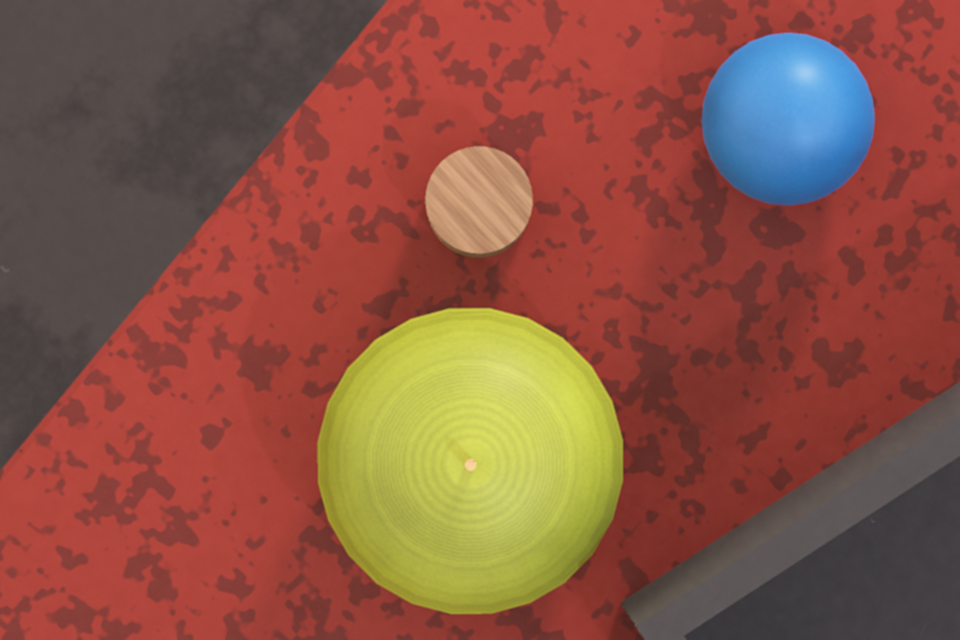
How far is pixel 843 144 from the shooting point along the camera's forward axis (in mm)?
757

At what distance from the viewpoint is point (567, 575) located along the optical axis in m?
0.75

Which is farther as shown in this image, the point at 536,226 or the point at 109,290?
the point at 109,290

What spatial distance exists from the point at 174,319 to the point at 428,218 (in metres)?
0.07

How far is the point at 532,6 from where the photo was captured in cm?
79.5

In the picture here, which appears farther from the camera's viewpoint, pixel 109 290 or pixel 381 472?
pixel 109 290

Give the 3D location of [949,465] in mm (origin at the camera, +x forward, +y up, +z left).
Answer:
(790, -37, -120)

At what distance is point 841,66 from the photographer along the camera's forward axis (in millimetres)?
760

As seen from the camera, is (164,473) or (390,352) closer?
(390,352)

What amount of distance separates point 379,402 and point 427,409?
0.01 meters

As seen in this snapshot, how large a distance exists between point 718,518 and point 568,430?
0.255ft

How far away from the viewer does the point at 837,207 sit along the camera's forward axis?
0.79 metres

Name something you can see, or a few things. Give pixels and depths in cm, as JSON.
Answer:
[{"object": "ball", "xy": [788, 119], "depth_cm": 75.2}]

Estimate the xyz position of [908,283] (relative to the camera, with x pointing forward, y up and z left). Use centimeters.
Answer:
(79.4, 0.9, -11.0)

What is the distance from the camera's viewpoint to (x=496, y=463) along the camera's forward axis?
724mm

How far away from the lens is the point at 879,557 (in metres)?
0.79

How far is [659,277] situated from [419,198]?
65mm

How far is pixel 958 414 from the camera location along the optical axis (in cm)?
72.1
